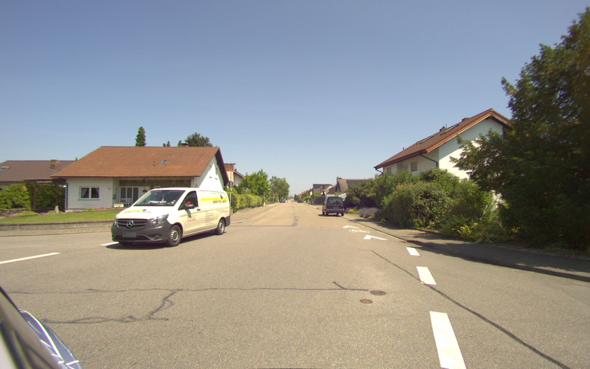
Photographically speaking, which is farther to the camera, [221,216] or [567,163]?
[221,216]

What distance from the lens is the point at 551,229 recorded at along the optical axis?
8.70 meters

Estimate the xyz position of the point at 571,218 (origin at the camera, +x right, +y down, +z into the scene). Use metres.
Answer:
(7.62, 0.93, 8.32)

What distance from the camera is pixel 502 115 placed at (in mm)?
24101

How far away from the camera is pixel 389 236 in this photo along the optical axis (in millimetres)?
13237

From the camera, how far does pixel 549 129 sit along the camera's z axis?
9.21 m

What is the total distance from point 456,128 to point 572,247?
19555 millimetres

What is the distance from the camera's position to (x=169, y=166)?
32.3 m

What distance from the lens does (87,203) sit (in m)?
30.7

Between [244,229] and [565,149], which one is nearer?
[565,149]

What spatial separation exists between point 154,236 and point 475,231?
34.3 feet

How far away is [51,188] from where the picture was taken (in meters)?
33.5

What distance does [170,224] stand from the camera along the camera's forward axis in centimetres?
924

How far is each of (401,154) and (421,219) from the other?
19663mm

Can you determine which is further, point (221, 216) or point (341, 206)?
point (341, 206)

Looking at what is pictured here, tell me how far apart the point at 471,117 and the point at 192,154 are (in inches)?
1131

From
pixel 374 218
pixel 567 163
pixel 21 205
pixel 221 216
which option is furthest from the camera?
pixel 21 205

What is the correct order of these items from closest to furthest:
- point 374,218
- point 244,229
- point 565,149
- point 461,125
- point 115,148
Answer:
point 565,149, point 244,229, point 374,218, point 461,125, point 115,148

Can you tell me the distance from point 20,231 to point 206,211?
10.00 meters

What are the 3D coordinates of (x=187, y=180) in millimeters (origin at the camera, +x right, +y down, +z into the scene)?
(-10740, -255, 32095)

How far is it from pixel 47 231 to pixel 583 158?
66.6ft

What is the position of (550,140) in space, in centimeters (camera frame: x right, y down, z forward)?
(793, -125, 934)

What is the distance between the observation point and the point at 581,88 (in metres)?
9.84
